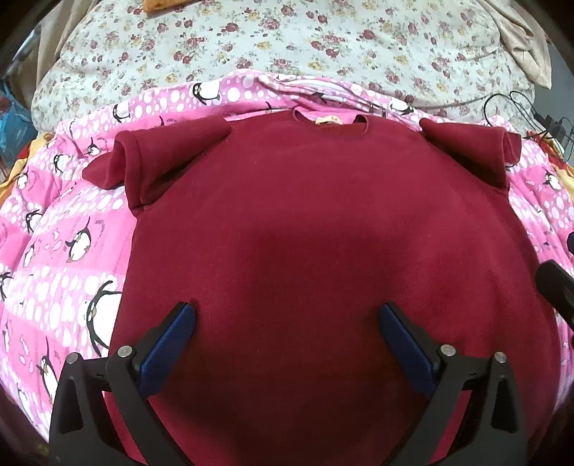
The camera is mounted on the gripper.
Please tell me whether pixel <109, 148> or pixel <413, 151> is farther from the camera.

pixel <109, 148>

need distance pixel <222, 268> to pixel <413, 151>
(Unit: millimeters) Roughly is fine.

roughly 235 mm

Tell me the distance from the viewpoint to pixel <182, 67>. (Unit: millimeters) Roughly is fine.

roughly 274 mm

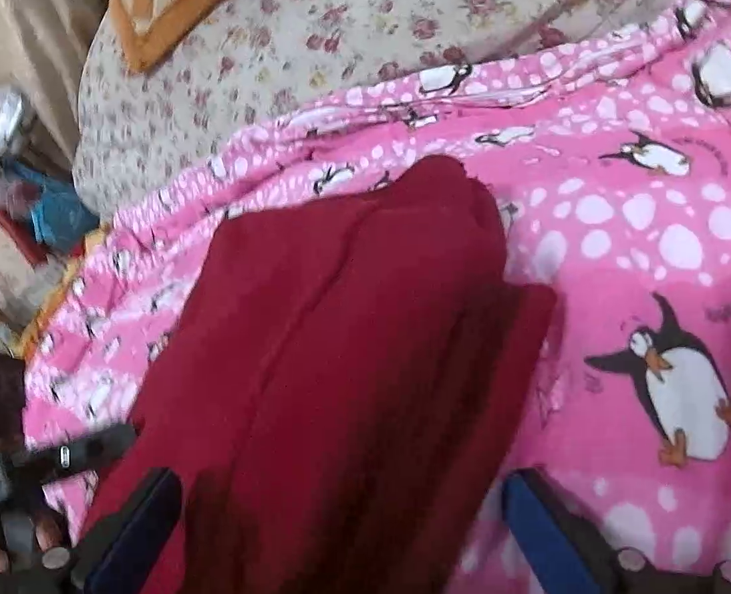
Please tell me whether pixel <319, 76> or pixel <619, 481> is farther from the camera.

pixel <319, 76>

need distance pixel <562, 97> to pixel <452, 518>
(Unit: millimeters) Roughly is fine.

roughly 320 mm

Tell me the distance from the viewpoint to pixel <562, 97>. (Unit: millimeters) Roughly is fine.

roughly 278 mm

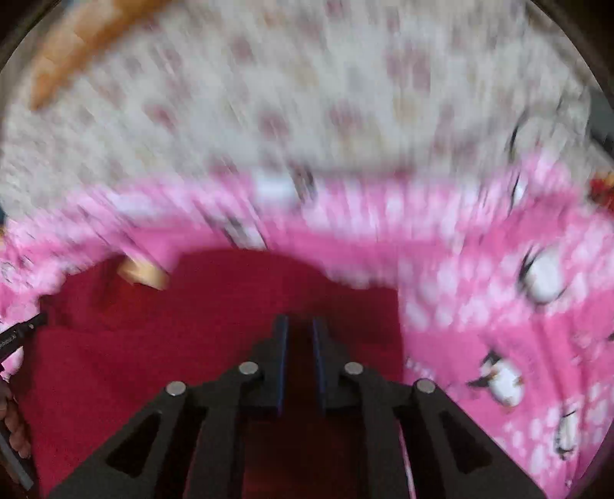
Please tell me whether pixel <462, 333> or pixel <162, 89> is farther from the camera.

pixel <162, 89>

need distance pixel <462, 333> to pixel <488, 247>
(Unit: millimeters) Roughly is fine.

roughly 83 mm

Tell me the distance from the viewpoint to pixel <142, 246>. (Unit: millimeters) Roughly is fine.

roughly 193 mm

